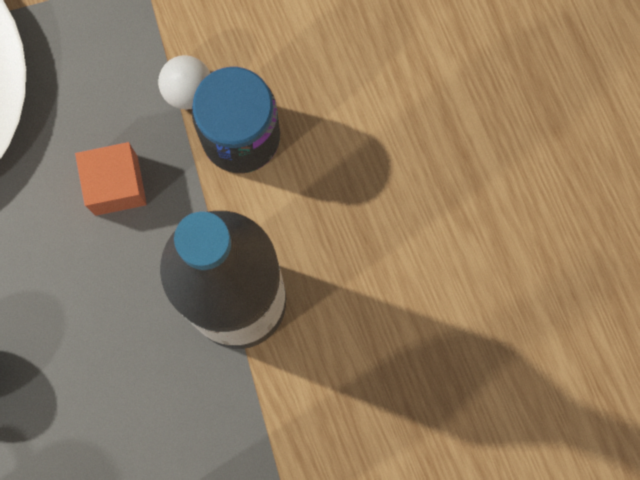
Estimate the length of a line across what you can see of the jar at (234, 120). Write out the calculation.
True size ~ 6.2 cm
Edge pixels: (197, 133), (276, 106)
Size in the image = sqrt((276 - 197)**2 + (133 - 106)**2) = 83 px
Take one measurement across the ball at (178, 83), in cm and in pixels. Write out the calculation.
True size ~ 4.1 cm
Edge pixels: (169, 103), (192, 57)
Size in the image = sqrt((192 - 169)**2 + (103 - 57)**2) = 51 px
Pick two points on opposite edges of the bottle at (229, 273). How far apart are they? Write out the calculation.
True size ~ 7.4 cm
Edge pixels: (188, 320), (266, 233)
Size in the image = sqrt((266 - 188)**2 + (320 - 233)**2) = 117 px
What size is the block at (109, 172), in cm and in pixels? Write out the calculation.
True size ~ 5.3 cm
Edge pixels: (104, 147), (117, 210)
Size in the image = sqrt((117 - 104)**2 + (210 - 147)**2) = 64 px
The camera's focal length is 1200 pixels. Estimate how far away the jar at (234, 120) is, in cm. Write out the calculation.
Depth = focal length * true size / size in the image = 1200 * 6.2 / 83 = 89.6 cm
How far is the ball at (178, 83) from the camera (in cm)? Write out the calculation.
Depth = focal length * true size / size in the image = 1200 * 4.1 / 51 = 96.5 cm
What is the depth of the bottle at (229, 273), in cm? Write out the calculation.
Depth = focal length * true size / size in the image = 1200 * 7.4 / 117 = 75.9 cm
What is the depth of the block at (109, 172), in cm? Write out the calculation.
Depth = focal length * true size / size in the image = 1200 * 5.3 / 64 = 99.4 cm
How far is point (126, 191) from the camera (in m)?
0.92
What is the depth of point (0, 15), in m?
0.97
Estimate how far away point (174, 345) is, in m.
0.95
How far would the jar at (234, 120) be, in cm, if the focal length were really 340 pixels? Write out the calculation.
Depth = focal length * true size / size in the image = 340 * 6.2 / 83 = 25.4 cm
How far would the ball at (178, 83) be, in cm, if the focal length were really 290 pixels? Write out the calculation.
Depth = focal length * true size / size in the image = 290 * 4.1 / 51 = 23.3 cm
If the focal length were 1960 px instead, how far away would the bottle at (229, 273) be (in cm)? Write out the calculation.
Depth = focal length * true size / size in the image = 1960 * 7.4 / 117 = 124.0 cm
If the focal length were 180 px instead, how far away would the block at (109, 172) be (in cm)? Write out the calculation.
Depth = focal length * true size / size in the image = 180 * 5.3 / 64 = 14.9 cm
